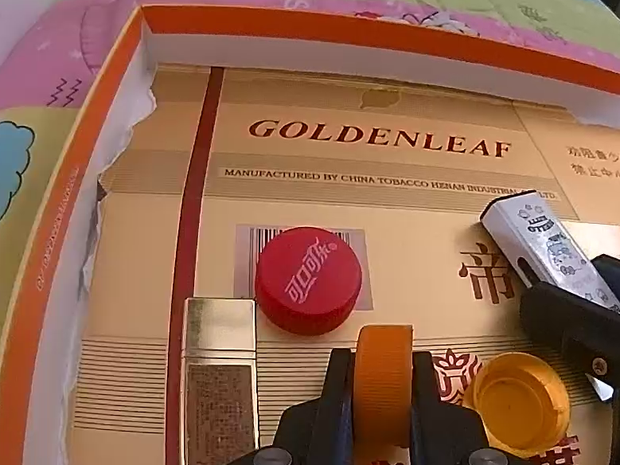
| the orange cap seen at x=383, y=380 grasp width (cm) | 1.3 |
| distance camera to the GOLDENLEAF cardboard (cm) | 19.3 |
| the red cap seen at x=307, y=279 width estimate (cm) | 2.9 |
| the red cap seen at x=307, y=279 or the orange-rimmed tray nearer camera | orange-rimmed tray |
